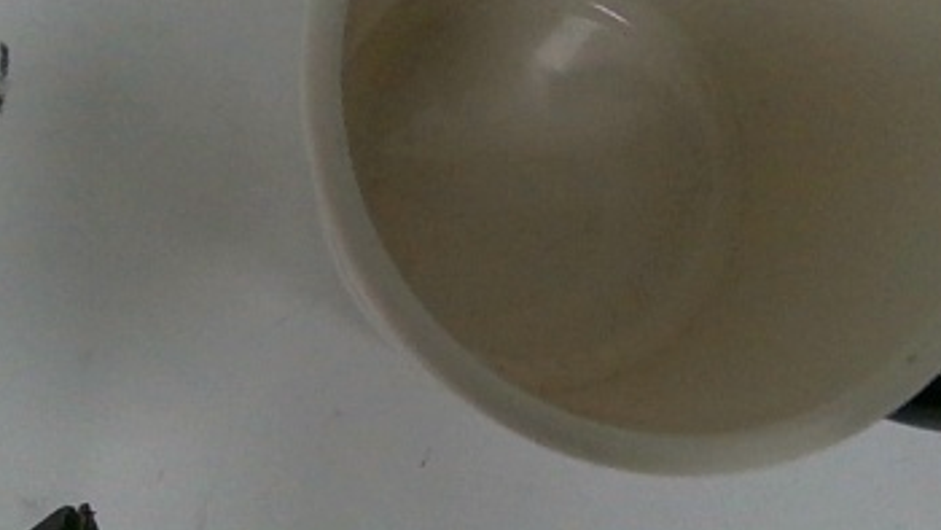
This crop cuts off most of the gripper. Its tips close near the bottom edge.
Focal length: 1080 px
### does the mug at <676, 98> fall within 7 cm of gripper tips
No

